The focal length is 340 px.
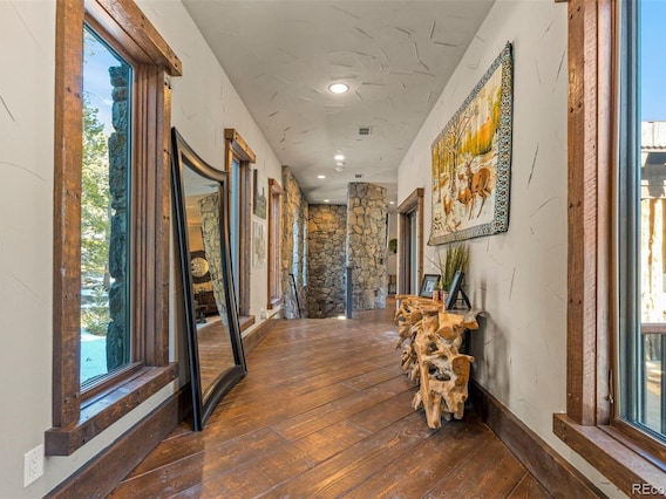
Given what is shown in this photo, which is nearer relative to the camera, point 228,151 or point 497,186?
point 497,186

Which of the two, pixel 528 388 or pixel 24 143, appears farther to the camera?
pixel 528 388

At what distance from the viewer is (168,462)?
5.38 ft

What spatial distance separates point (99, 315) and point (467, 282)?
2305 mm

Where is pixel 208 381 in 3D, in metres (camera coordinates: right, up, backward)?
(-0.84, -0.89, -2.28)

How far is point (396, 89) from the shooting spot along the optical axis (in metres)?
3.21

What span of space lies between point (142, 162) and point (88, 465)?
1.42 meters

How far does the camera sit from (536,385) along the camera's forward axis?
5.25 feet

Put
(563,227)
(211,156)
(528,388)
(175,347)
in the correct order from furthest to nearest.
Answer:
(211,156) > (175,347) > (528,388) > (563,227)

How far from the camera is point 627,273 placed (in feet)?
4.02

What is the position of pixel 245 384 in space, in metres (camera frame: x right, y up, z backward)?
(-0.70, -1.09, -2.70)

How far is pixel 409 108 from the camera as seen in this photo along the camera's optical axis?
361 cm

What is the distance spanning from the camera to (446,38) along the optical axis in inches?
95.6

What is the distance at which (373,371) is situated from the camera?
306 centimetres

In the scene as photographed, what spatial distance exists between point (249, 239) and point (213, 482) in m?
2.57

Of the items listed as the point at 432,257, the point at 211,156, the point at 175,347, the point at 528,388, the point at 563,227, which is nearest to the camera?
the point at 563,227

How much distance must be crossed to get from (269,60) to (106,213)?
74.0 inches

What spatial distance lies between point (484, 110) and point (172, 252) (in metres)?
2.15

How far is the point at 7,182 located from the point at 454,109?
114 inches

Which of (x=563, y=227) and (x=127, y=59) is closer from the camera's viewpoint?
(x=563, y=227)

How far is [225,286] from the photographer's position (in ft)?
9.04

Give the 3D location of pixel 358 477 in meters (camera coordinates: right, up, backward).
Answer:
(0.12, -1.05, -1.55)

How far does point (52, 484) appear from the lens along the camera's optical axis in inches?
45.5
